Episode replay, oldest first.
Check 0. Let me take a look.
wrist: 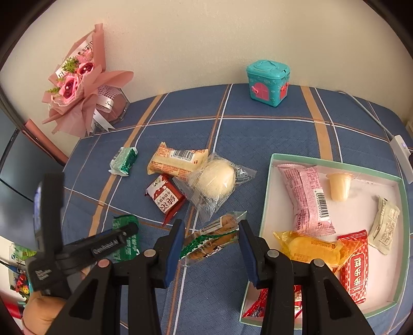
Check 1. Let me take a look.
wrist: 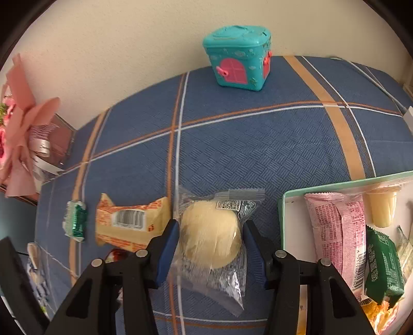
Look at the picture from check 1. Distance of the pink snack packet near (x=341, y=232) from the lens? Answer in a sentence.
The pink snack packet near (x=341, y=232) appears at a camera distance of 79 mm.
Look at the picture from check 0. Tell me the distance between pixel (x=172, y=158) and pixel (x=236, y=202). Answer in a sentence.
The 3D distance between pixel (x=172, y=158) and pixel (x=236, y=202) comes to 121 mm.
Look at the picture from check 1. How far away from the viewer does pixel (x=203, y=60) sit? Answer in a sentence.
Seen from the camera, pixel (x=203, y=60) lies at a depth of 234 mm.
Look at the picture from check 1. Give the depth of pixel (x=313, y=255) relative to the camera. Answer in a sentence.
Judging by eye, pixel (x=313, y=255) is 106 mm from the camera.
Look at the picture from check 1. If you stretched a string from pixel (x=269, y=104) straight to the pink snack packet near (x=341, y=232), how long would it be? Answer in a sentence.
The direct distance between pixel (x=269, y=104) and the pink snack packet near (x=341, y=232) works out to 162 mm.
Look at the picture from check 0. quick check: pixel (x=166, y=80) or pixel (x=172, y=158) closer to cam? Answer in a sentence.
In the comparison between pixel (x=166, y=80) and pixel (x=172, y=158), the closer to the camera is pixel (x=172, y=158).
